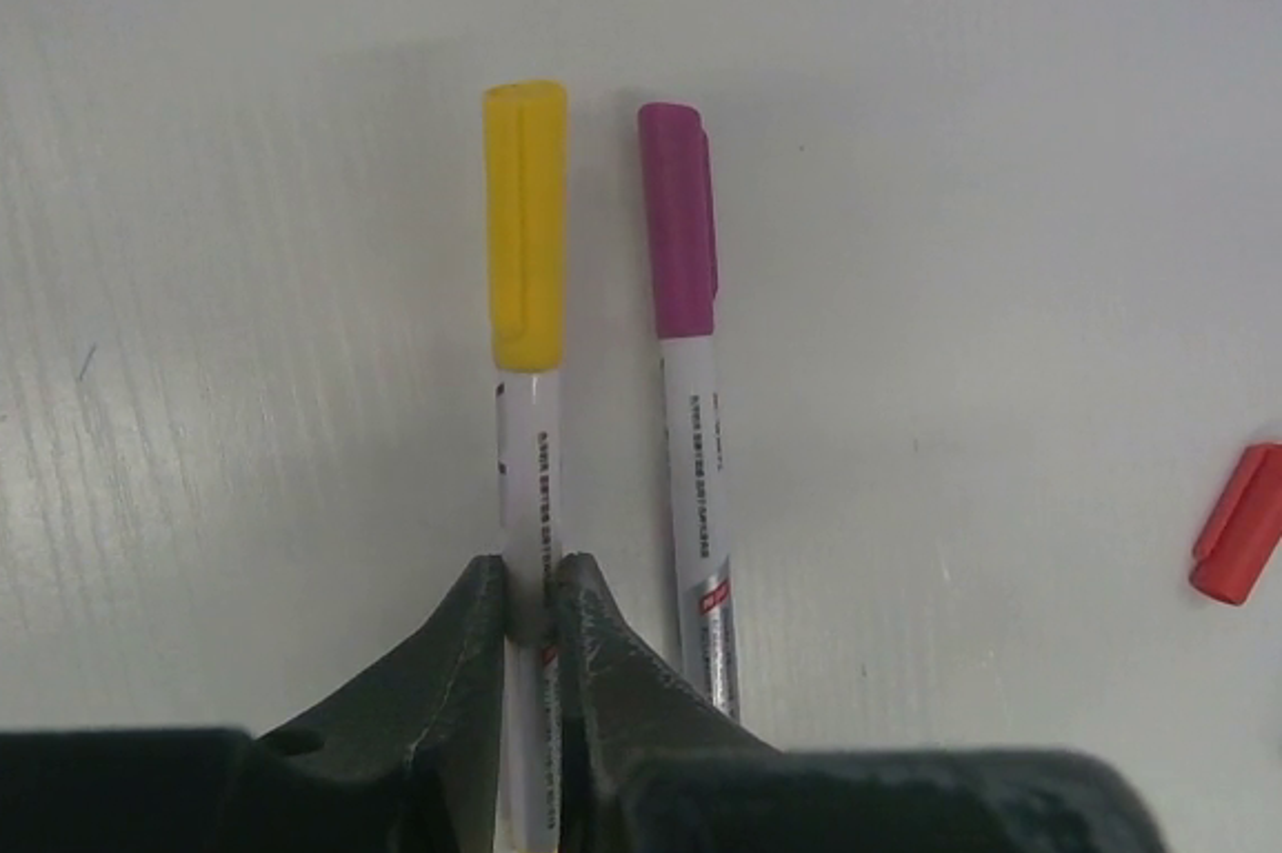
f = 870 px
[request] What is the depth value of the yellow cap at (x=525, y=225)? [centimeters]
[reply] It's about 11.6 centimeters away.
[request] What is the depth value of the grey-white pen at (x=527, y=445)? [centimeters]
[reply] It's about 13.1 centimeters away.
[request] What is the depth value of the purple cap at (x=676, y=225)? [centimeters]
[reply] It's about 15.5 centimeters away.
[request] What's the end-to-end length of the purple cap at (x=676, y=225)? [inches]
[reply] It measures roughly 1.6 inches.
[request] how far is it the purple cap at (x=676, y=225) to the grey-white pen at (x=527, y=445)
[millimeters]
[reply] They're about 52 millimeters apart.
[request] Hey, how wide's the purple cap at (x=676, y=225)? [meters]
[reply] Looks like 0.012 meters.
